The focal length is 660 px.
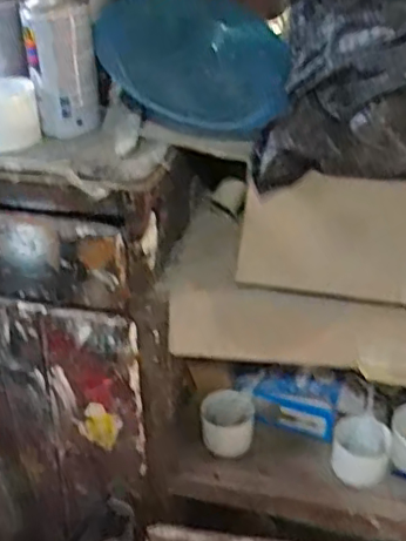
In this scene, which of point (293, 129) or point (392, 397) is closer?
point (293, 129)

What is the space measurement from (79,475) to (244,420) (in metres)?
0.23

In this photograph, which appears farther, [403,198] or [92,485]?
[92,485]

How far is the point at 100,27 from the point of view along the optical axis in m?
0.71

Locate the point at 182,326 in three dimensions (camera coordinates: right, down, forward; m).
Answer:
(-0.020, 0.056, 0.653)

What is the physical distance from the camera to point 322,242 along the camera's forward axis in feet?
2.02

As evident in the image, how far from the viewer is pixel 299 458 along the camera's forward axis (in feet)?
2.69

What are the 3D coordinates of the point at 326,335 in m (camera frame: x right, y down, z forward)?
(0.115, 0.061, 0.625)

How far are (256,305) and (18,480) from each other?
474 mm

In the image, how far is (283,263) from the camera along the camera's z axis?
24.64 inches

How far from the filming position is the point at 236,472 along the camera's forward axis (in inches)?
31.96

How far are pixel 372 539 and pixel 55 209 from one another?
52.1 cm

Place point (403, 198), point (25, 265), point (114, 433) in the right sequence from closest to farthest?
point (403, 198)
point (25, 265)
point (114, 433)

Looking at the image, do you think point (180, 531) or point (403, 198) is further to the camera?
point (180, 531)

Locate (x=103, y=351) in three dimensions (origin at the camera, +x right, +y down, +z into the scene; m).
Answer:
(-0.108, 0.088, 0.712)

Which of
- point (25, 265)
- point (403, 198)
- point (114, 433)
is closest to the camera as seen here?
point (403, 198)

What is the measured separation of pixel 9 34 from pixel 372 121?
0.36 meters

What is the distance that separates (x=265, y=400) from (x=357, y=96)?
401mm

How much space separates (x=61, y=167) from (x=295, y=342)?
276mm

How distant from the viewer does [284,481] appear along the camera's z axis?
0.80 m

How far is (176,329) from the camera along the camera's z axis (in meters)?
0.65

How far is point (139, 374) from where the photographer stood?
726mm

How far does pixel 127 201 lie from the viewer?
0.62 m
